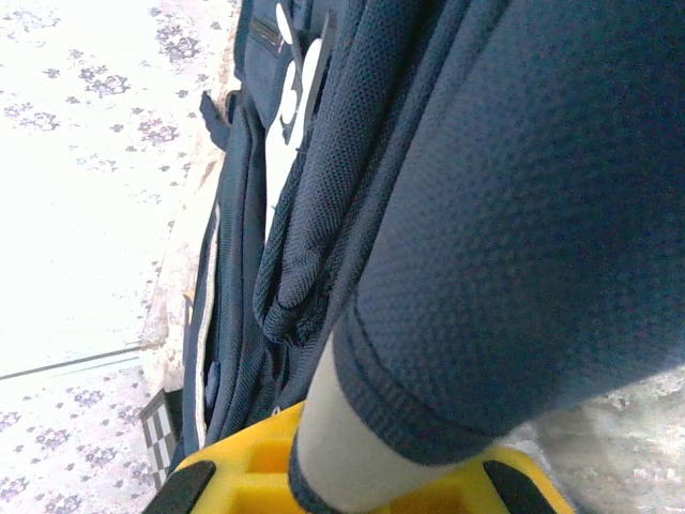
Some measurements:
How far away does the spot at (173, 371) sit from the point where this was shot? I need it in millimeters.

672 millimeters.

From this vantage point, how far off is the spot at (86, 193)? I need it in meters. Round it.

I'd estimate 0.54 meters.

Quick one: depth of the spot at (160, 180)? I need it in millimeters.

Roughly 580 millimeters.

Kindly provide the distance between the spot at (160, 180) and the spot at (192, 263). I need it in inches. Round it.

It's about 5 inches.

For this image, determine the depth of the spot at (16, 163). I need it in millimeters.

The camera is 467 millimeters from the spot at (16, 163).

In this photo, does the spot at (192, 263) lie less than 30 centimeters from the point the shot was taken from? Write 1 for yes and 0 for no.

0

